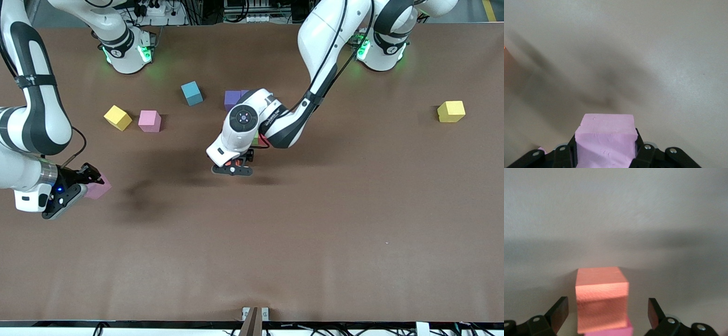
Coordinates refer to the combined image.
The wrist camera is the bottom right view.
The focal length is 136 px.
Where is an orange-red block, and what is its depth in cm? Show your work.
Location: (602, 302)
Endpoints: (576, 303), (627, 300)
Apparent size = √((627 - 576)² + (303 - 300)²) = 51 px
Real size ≈ 5.3 cm
Depth = focal length · real size / apparent size = 136 · 5.3 / 51 = 14.1 cm
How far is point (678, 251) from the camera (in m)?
0.229
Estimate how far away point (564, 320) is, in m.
0.140
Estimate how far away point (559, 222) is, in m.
0.184
